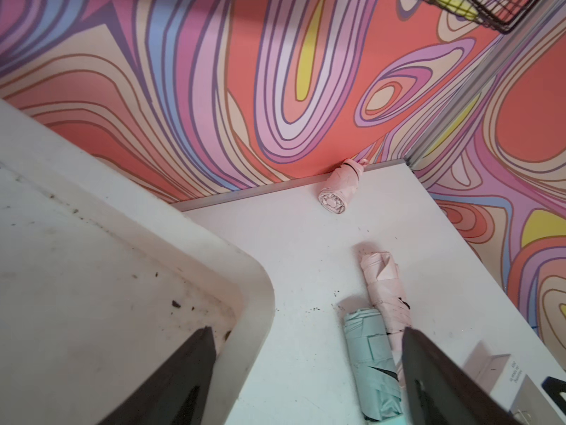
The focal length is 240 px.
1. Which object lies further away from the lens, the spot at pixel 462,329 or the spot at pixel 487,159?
the spot at pixel 487,159
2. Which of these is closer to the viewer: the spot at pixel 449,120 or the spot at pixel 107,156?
The spot at pixel 107,156 is nearer.
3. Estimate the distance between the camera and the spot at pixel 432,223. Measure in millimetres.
574 millimeters, roughly.
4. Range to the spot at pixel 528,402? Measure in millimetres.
Maybe 347 millimeters.
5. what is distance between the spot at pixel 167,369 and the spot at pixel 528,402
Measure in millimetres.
Roughly 565 millimeters.
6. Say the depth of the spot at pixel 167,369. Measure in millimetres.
76 millimeters, roughly.
